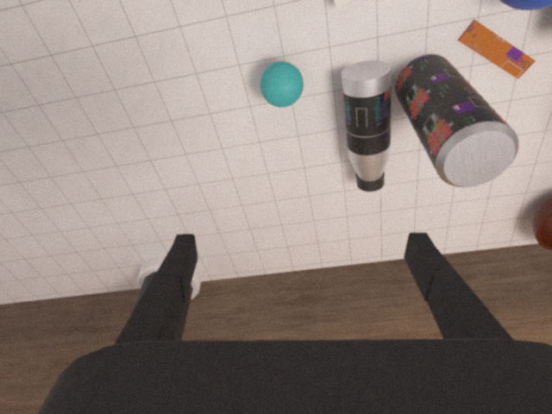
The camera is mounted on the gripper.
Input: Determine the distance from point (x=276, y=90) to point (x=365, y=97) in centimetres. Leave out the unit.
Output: 7.7
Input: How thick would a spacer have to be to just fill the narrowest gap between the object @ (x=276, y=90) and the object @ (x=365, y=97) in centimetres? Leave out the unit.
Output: 3.4
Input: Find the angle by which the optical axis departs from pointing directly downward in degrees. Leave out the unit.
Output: 41
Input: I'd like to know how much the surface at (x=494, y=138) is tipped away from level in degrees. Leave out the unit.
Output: 0
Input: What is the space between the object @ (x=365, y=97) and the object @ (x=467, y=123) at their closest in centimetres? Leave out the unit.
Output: 0.8
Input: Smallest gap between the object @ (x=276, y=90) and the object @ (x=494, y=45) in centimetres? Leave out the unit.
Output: 13.9
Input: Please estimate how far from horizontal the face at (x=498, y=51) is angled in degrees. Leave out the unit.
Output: 0
